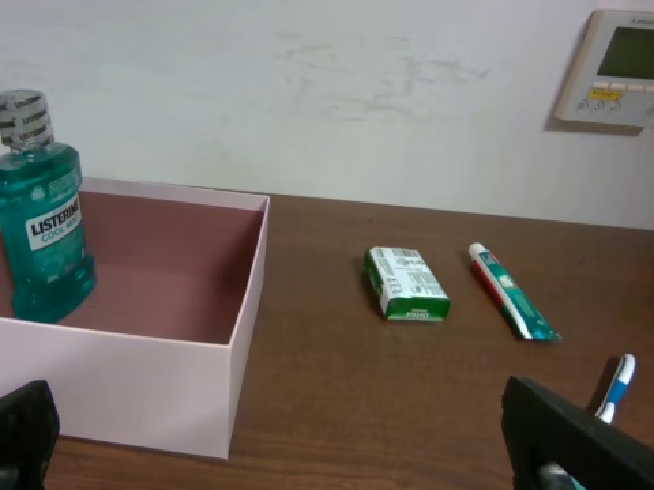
If this image were shown on a transparent display and viewed from its back, is the teal mouthwash bottle seen at x=32, y=177 to the left or right of the teal Colgate toothpaste tube?
[A] right
[B] left
Answer:
A
Suppose the teal Colgate toothpaste tube gets towed away from the teal mouthwash bottle seen at x=32, y=177. Which side of the teal Colgate toothpaste tube is at the back, right or left?
[A] right
[B] left
Answer:
B
